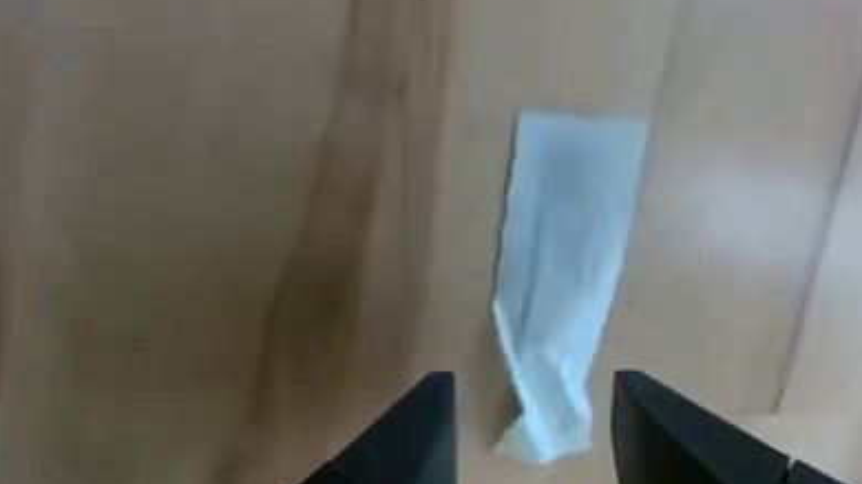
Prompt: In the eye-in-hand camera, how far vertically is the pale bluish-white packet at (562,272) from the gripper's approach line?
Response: Up by 0.6 inches

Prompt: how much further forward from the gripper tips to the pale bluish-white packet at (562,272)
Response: 0.8 inches

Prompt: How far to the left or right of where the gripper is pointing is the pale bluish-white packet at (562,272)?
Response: Right by 0.1 inches

